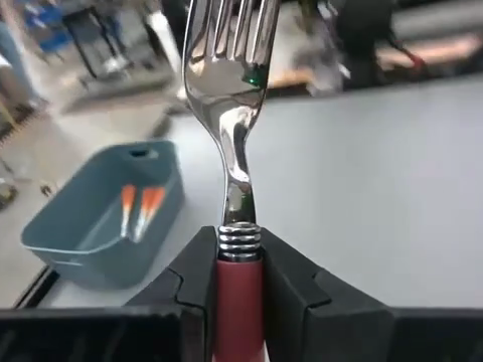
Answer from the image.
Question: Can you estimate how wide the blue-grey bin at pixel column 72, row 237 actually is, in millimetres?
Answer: Roughly 203 millimetres

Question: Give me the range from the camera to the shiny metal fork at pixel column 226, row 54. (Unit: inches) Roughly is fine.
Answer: Roughly 4 inches

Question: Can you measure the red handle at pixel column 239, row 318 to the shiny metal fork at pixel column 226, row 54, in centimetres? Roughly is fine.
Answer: Roughly 7 centimetres

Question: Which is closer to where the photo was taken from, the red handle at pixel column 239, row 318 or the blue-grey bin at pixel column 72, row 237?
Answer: The red handle

